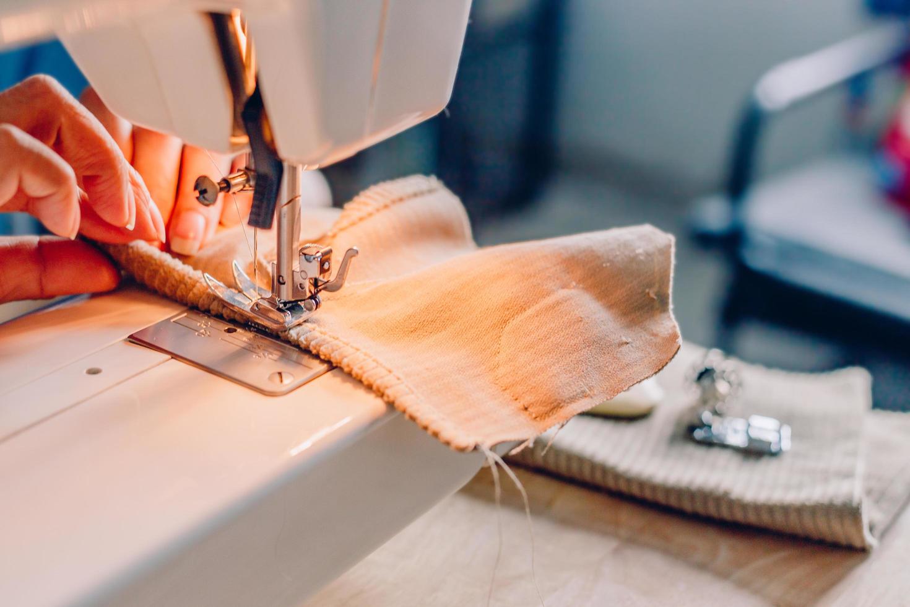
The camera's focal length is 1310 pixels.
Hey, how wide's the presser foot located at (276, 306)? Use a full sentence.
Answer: The breadth of the presser foot located at (276, 306) is about 16 millimetres.
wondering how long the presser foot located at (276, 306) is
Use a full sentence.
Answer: The object referred to as the presser foot located at (276, 306) is roughly 39 millimetres long.
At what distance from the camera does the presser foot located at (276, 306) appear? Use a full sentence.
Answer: The range from the camera to the presser foot located at (276, 306) is 372 millimetres.
